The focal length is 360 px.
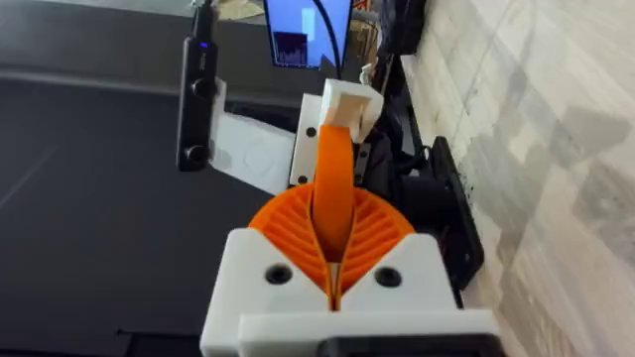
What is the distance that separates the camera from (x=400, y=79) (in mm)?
1430

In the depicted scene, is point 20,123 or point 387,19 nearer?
point 387,19

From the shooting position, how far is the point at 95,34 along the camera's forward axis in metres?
2.92

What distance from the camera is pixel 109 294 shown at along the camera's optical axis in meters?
1.91

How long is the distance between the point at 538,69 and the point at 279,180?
9.38 inches

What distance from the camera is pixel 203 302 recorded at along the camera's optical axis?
192.9 centimetres

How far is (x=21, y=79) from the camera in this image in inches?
120.37

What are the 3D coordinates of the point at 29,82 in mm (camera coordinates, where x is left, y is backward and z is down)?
(2461, -3045, -760)

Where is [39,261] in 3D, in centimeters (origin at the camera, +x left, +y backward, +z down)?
(156.8, -200.9, 49.2)

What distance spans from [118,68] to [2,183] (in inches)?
48.34

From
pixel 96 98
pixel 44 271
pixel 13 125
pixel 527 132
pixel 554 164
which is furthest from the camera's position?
pixel 96 98

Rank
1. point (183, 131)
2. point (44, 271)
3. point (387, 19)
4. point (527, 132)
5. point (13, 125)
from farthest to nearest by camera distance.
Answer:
point (13, 125) → point (44, 271) → point (387, 19) → point (183, 131) → point (527, 132)

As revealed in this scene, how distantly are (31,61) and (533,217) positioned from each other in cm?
384.5

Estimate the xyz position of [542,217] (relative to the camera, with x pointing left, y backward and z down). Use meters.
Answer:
(-0.171, -0.281, 0.035)

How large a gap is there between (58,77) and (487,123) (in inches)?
143.43

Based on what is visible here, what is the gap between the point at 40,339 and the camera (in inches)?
68.23

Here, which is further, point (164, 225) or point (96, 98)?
point (96, 98)

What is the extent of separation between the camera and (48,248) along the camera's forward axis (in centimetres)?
206.7

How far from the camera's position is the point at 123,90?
3.12m

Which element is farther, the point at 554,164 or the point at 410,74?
the point at 410,74

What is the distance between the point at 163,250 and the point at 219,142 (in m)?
2.04

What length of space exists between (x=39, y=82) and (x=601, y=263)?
3.92m

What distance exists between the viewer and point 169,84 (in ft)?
10.31
